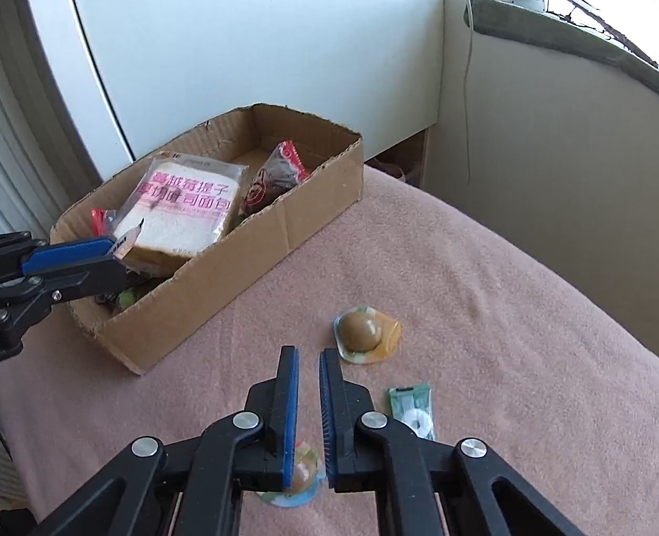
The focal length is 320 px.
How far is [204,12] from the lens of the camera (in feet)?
0.78

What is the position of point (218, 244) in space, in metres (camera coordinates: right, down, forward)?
(-0.065, -0.014, 0.183)

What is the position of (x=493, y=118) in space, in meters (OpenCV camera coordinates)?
(0.331, -0.296, 0.537)

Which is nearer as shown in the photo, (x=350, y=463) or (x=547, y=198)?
(x=350, y=463)

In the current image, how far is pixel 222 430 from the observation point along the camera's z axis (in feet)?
0.23

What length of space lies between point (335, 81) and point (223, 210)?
0.31 metres

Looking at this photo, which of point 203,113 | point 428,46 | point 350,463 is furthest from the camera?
point 428,46

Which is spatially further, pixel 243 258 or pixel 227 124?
pixel 227 124

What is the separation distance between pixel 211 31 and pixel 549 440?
455 millimetres

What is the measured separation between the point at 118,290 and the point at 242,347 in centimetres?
9.3

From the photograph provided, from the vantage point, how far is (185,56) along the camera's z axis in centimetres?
25.7

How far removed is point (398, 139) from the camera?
60.9 centimetres

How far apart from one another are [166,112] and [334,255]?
233 mm

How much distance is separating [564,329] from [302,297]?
202mm

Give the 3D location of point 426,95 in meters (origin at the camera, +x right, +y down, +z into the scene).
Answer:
(0.210, -0.359, 0.589)

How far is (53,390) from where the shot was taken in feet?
0.58

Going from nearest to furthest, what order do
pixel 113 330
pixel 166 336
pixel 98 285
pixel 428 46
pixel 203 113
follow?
pixel 98 285, pixel 113 330, pixel 166 336, pixel 203 113, pixel 428 46

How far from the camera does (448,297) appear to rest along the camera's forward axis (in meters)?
0.22

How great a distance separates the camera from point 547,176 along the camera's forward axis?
0.51 m

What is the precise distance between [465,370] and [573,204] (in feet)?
1.75

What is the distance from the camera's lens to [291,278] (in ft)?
0.79

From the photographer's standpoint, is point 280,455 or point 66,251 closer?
point 280,455

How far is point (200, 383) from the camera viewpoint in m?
0.19
